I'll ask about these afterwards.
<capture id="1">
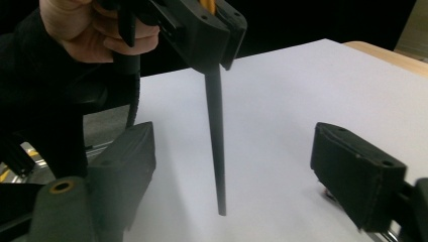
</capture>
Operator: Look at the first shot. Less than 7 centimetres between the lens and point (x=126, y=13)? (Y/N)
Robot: N
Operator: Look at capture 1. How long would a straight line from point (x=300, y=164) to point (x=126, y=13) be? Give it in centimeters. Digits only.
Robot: 23.4
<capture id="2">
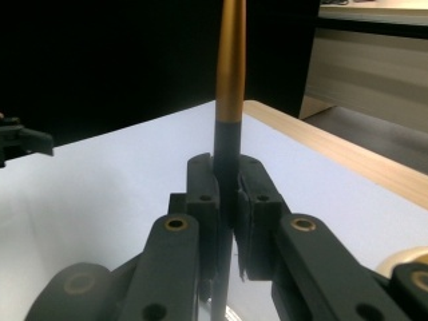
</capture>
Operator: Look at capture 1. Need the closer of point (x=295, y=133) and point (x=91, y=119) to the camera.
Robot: point (x=295, y=133)
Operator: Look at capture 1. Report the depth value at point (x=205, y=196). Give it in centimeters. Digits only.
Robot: 24.1
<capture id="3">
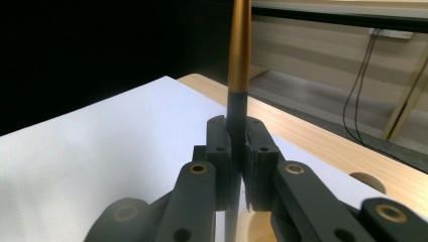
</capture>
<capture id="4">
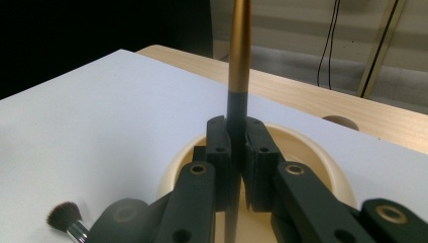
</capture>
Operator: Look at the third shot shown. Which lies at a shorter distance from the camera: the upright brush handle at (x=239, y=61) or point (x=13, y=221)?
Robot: upright brush handle at (x=239, y=61)
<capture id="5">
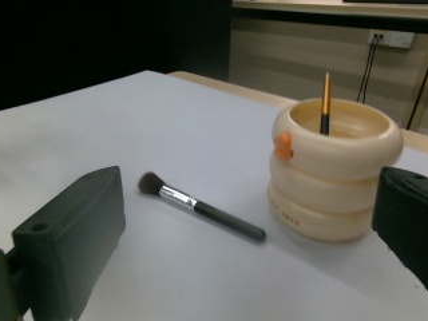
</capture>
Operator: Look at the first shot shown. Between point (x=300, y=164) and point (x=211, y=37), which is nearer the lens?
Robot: point (x=211, y=37)
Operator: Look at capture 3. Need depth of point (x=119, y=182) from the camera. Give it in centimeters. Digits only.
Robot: 33.5
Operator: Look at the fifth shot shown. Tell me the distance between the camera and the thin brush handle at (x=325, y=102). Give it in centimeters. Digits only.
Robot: 26.0
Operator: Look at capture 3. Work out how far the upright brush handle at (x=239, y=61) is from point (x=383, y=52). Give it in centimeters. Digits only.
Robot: 136.4
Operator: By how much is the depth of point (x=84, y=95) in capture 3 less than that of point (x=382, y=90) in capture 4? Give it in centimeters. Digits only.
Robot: 41.2
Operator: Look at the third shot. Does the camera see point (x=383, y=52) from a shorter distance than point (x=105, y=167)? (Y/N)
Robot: N
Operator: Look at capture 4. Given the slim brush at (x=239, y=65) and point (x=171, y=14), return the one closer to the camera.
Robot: slim brush at (x=239, y=65)
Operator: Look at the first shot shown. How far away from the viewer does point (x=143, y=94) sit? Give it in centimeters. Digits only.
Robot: 44.9
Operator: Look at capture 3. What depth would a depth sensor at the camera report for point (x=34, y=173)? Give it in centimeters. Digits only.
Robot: 36.1
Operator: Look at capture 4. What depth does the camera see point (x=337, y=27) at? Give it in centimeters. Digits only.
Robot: 115.3
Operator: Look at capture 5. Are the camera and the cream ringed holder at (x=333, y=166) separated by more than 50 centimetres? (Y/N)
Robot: N
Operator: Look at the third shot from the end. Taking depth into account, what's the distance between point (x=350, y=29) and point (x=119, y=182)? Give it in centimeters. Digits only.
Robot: 133.4
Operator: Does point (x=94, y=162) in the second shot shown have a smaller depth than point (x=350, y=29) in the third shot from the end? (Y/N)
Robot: Y
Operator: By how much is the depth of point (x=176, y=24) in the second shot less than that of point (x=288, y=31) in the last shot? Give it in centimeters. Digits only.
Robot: 64.3
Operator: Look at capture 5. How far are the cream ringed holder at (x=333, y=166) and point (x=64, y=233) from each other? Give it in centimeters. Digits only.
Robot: 18.3
